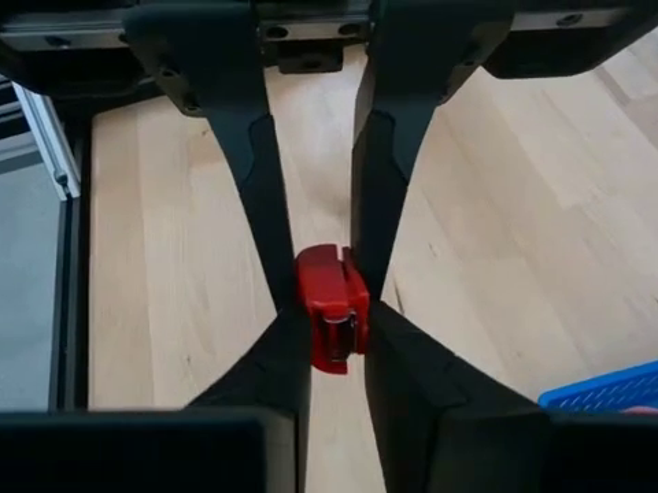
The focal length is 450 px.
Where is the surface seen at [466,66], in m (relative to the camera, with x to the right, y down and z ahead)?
(0.034, -0.045, 0.114)

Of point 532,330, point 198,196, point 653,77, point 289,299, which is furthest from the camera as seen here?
point 653,77

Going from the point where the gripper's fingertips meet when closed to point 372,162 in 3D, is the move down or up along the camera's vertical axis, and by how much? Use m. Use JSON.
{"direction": "up", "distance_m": 0.039}

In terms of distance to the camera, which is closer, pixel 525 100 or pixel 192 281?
pixel 192 281

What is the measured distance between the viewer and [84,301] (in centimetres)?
34.1

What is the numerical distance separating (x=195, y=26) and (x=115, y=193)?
34.4 cm

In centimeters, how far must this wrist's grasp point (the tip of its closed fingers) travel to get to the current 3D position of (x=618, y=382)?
20.2

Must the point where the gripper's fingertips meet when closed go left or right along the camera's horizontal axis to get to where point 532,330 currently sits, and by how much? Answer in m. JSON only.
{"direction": "right", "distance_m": 0.134}

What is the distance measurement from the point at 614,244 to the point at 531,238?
58mm

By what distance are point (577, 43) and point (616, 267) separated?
9.47 inches

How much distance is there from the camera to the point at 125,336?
0.326m

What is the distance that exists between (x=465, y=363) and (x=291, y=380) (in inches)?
1.15

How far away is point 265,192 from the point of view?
0.354 feet

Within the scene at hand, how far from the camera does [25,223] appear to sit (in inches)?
15.05

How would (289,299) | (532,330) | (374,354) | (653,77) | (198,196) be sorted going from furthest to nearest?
(653,77), (198,196), (532,330), (289,299), (374,354)

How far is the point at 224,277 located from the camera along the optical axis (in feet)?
1.132

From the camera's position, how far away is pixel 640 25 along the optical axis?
0.128 meters

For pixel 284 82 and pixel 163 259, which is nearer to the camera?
pixel 163 259

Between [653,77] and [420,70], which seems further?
[653,77]

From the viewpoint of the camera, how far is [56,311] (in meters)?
0.333

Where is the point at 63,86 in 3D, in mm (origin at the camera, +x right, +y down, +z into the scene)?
(-86, -52, 138)

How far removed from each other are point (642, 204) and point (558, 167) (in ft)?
0.211

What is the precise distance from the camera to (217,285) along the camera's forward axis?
34.2 centimetres

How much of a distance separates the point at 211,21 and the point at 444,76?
2.17 inches

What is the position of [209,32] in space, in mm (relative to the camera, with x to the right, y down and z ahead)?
(-26, -47, 96)

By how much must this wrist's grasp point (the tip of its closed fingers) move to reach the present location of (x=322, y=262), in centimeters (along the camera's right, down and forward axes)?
(-0.4, -1.4, 0.4)

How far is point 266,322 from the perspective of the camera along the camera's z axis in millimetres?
325
